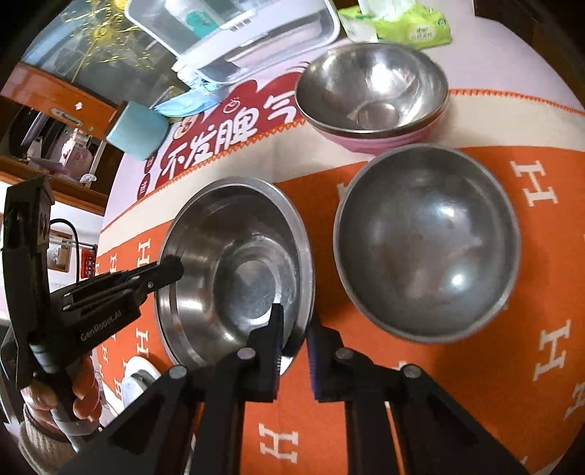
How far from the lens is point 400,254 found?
129 millimetres

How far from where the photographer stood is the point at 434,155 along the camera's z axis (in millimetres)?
102

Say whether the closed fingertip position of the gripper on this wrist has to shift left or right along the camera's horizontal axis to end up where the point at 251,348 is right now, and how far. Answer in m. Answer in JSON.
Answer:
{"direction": "left", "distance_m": 0.017}

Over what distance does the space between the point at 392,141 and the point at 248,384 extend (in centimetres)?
14.7

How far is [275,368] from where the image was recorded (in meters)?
0.074

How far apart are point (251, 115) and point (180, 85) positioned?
1.108 ft

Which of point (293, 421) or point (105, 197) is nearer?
point (293, 421)

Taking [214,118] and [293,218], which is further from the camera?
[214,118]

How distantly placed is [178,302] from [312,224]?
0.441ft

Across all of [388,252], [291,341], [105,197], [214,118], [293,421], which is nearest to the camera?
[291,341]

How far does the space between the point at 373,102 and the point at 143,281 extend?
0.772 feet

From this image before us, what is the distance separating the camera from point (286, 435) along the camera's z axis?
161 millimetres

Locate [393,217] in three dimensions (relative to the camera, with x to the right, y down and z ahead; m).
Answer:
(0.061, -0.021, 0.126)

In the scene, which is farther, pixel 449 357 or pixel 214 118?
pixel 214 118

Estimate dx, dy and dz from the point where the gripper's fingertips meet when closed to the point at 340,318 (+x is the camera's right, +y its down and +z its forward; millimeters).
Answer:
(35, 16, 37)

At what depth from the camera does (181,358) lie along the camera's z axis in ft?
0.462

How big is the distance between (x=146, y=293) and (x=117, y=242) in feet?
1.314

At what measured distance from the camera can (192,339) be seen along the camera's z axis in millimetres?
156

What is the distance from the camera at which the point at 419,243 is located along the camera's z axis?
4.96 inches

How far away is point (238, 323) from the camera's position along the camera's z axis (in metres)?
0.167

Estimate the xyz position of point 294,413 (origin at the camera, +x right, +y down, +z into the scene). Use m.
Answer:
(0.001, 0.147, 0.164)

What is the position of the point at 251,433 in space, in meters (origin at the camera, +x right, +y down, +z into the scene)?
(-0.046, 0.195, 0.176)

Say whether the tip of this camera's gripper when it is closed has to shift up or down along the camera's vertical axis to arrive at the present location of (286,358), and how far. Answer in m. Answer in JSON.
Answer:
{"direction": "down", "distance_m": 0.018}

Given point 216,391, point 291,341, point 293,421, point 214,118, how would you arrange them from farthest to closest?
point 214,118, point 293,421, point 291,341, point 216,391

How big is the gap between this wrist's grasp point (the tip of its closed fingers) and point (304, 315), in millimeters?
27

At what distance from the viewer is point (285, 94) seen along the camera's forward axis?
24.5 centimetres

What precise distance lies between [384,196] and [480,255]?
0.069 m
